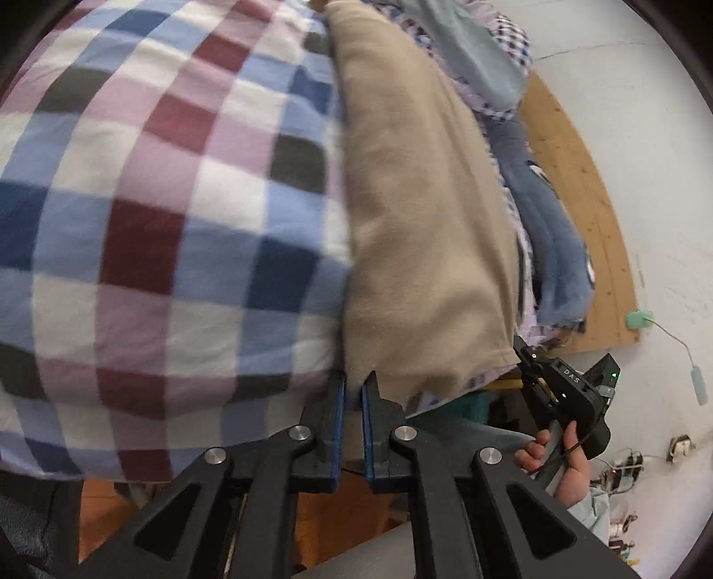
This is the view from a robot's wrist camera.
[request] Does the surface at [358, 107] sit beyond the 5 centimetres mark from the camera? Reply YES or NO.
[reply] YES.
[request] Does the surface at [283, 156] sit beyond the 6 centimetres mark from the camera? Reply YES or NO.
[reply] YES.
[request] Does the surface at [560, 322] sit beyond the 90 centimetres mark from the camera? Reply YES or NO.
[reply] NO.
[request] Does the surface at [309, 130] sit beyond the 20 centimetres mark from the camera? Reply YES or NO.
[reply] NO.
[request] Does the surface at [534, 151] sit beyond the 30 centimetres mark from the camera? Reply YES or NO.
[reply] YES.
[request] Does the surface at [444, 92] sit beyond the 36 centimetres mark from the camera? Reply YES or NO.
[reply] NO.
